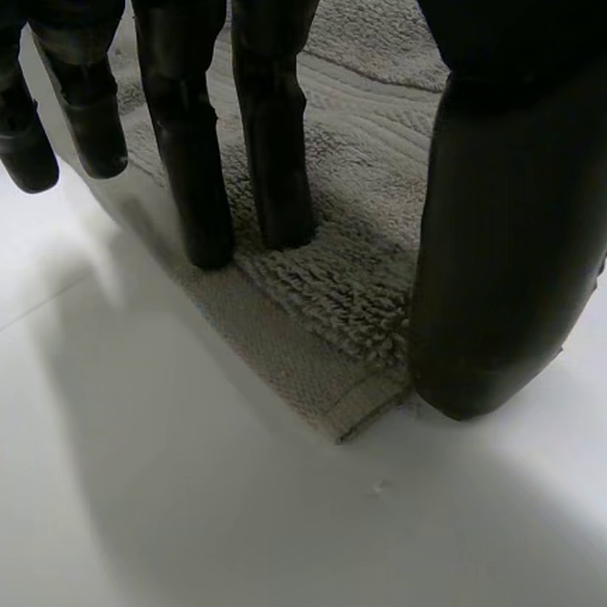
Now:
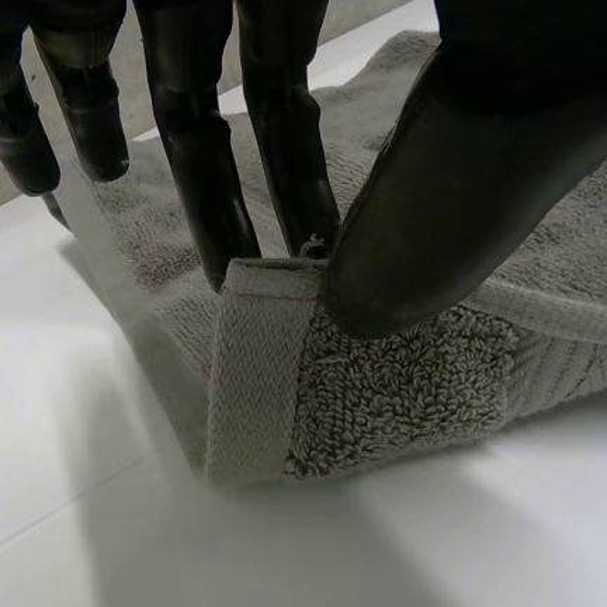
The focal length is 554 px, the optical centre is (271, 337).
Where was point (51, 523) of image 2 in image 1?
[6, 333]
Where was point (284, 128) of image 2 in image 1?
moved
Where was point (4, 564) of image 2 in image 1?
out of view
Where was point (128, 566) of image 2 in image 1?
[82, 353]
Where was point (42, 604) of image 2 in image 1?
[2, 394]
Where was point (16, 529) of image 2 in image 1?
out of view
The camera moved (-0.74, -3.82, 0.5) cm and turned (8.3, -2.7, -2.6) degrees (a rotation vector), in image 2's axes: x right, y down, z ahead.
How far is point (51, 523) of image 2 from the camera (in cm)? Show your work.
Same point in image 1: (6, 333)
Lens distortion: small
With the camera's turn undone = (6, 333) rotated by (-8.3, 2.7, 2.6) degrees = (34, 402)
Disparity in y = 402 − 523 = -121 px
Pixels from centre = 402 − 337 = 65 px
Depth = (focal length × move down − pixels from centre × move ahead) ÷ disparity = (554 × (-3.82) − 65 × 0.5) ÷ (-121) = (-2116.28 − 32.5) ÷ (-121) = -2148.78 ÷ (-121) = 17.8 cm
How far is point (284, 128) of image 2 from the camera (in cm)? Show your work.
Same point in image 1: it moved, so can't triangulate
Depth ≈ 14.1 cm
